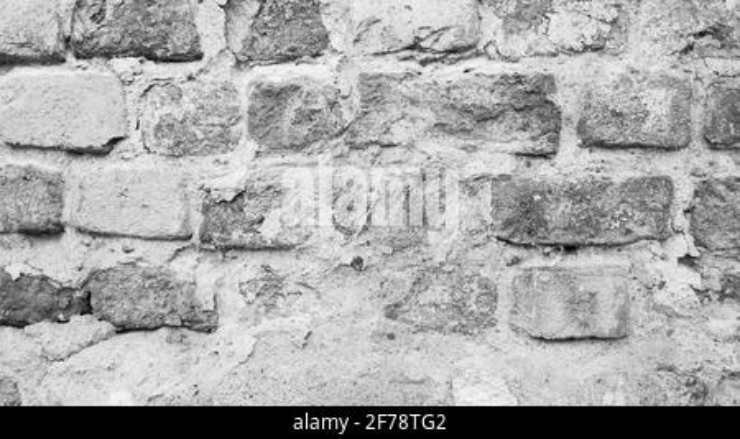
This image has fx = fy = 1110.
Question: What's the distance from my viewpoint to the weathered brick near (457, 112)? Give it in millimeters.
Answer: 1341mm

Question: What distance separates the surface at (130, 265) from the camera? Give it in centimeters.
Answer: 137.2cm

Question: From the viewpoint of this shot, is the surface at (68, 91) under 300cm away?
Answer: yes

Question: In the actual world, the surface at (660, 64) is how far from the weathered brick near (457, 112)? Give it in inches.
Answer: 9.9in

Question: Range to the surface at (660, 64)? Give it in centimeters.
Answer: 134.7cm

